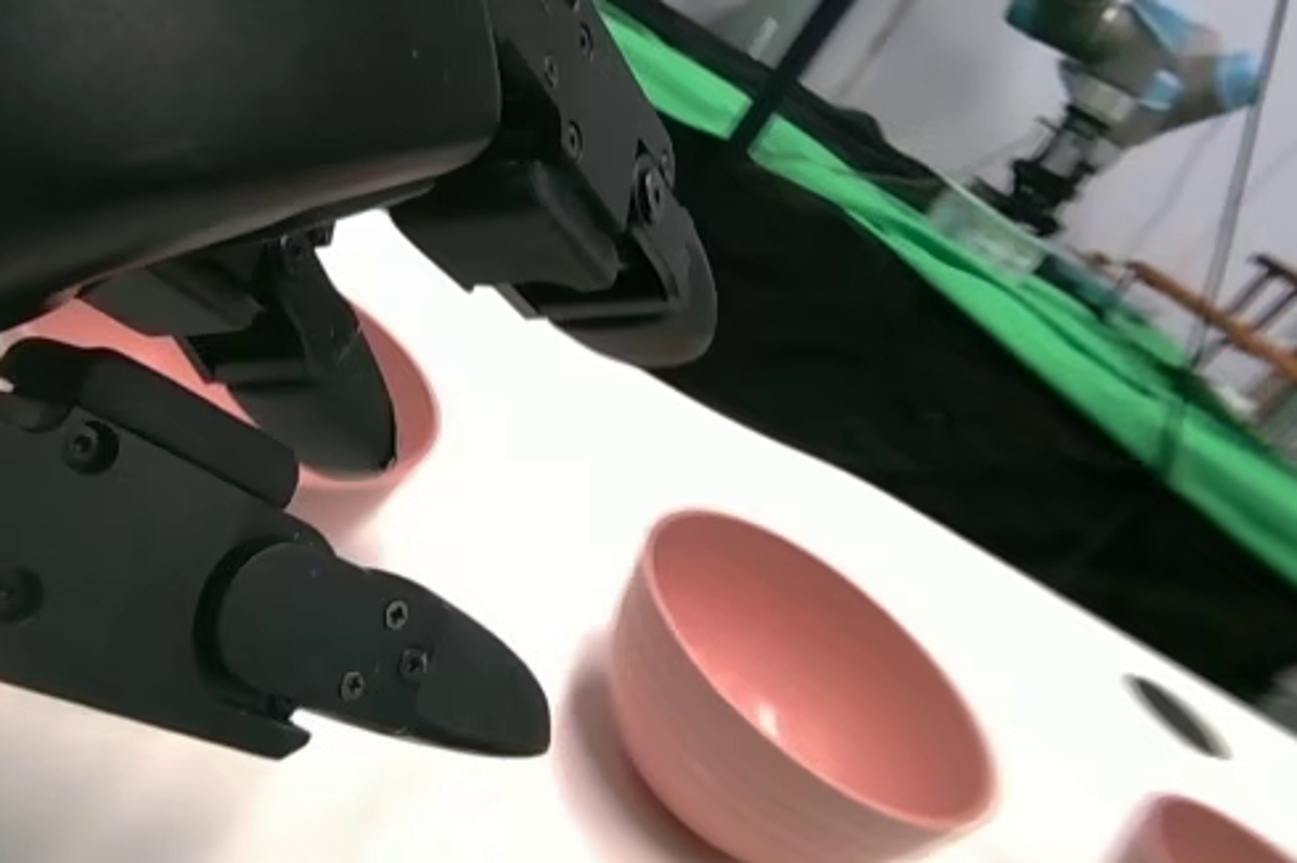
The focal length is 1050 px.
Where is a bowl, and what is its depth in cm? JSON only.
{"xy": [803, 721], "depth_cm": 35.4}
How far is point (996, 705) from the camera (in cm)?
49.4
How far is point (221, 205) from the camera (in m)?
0.07
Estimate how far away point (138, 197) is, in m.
0.07
